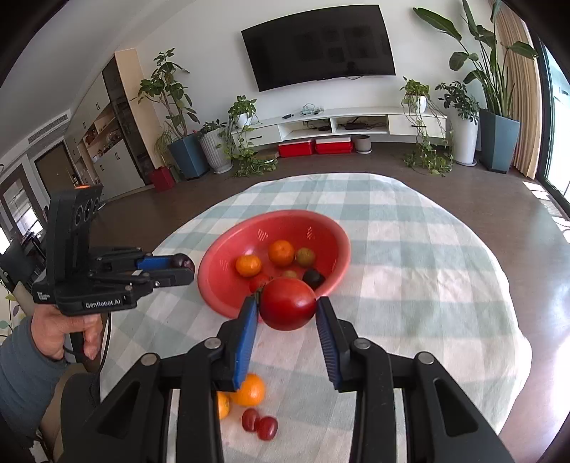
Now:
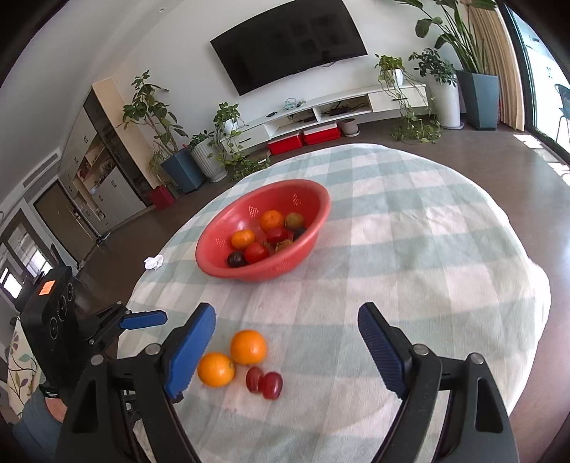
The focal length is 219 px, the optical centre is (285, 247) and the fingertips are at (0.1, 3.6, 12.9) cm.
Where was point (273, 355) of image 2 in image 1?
[270, 398]
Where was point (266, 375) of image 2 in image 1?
[263, 418]
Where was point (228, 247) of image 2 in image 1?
[231, 271]
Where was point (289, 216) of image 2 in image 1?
[300, 251]
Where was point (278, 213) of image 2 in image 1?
[290, 245]
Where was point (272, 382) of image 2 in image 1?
[268, 426]
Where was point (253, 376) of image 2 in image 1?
[250, 416]
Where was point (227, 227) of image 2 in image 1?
[233, 248]
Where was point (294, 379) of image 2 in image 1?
[288, 424]
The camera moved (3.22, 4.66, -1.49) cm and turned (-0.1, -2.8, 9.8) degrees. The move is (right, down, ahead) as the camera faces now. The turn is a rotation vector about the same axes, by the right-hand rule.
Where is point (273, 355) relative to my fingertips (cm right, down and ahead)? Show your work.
In image 1: (270, 398)
Lens distortion: too large to triangulate
Depth ≈ 20.2 cm
Right of the camera ≈ -1.2 cm
Down from the camera ≈ 10.9 cm
Offset = (right, down, depth) − fingertips = (-1.2, 10.9, 20.2) − (0.1, 3.6, 12.9) = (-1.3, 7.3, 7.3) cm
Between the fingers? no
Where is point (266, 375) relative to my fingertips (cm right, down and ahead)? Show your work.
In image 1: (263, 418)
Lens distortion: too large to triangulate
Depth ≈ 17.4 cm
Right of the camera ≈ -1.8 cm
Down from the camera ≈ 11.6 cm
Offset = (right, down, depth) − fingertips = (-1.8, 11.6, 17.4) − (0.1, 3.6, 12.9) = (-1.9, 8.0, 4.5) cm
Between the fingers? no
